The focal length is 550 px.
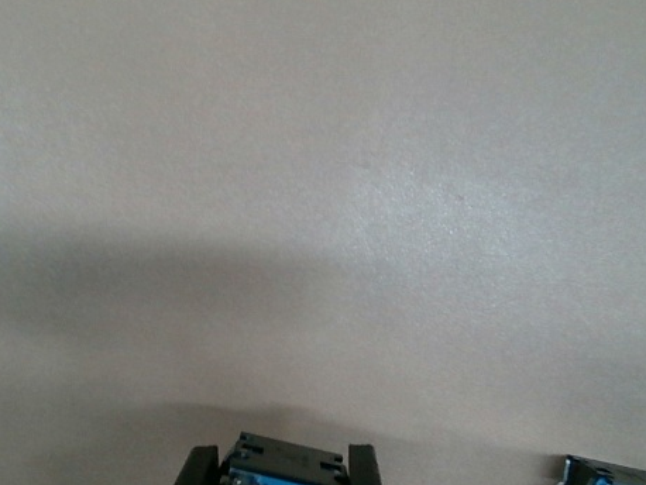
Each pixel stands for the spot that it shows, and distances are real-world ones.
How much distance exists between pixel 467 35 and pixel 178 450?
0.183 metres

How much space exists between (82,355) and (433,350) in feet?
0.418

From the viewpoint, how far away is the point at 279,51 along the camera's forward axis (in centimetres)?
19.8

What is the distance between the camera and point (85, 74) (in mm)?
194

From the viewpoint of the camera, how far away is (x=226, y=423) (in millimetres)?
195

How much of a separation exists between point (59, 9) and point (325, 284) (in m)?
0.134

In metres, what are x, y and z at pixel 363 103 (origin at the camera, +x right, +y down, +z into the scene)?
(0.014, -0.050, 0.199)

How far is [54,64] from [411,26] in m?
0.127

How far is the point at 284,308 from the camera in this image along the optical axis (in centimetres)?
19.7

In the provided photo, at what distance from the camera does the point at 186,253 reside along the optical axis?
7.69 inches

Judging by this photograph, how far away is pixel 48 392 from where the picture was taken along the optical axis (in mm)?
192

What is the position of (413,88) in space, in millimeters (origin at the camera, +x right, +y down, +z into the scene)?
(33, -55, 200)

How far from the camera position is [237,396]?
195mm

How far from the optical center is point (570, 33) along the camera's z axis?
0.666 feet

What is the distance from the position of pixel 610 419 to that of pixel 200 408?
0.153 meters

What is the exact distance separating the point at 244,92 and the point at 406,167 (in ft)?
0.209

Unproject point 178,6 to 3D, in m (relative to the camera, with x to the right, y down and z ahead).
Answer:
(-0.051, -0.083, 0.196)

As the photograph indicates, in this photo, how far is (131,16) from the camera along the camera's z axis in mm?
196
